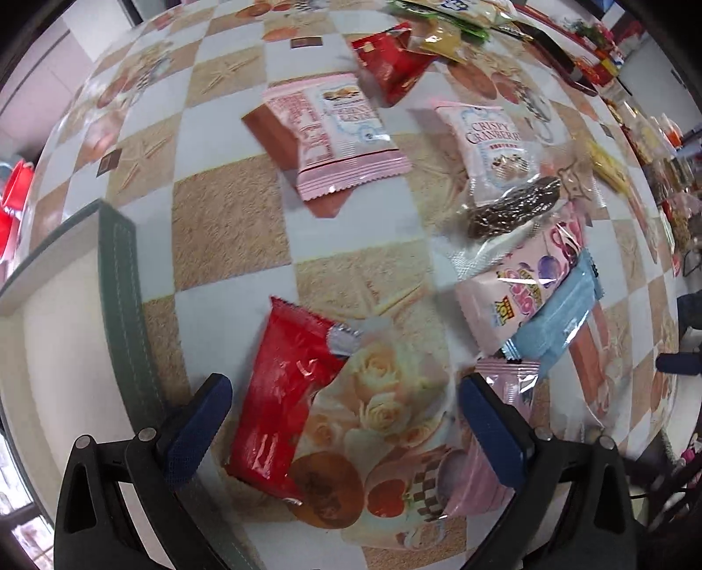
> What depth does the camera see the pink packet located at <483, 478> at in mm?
Around 106 mm
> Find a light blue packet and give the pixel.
<557, 325>
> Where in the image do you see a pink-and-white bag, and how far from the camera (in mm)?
<338, 136>, 110 mm
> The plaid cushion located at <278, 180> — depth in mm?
Not in view
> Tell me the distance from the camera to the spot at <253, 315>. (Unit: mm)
Around 117 mm
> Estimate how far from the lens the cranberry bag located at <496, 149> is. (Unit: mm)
Around 115 mm
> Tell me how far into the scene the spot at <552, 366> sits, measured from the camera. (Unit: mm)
Around 122 mm
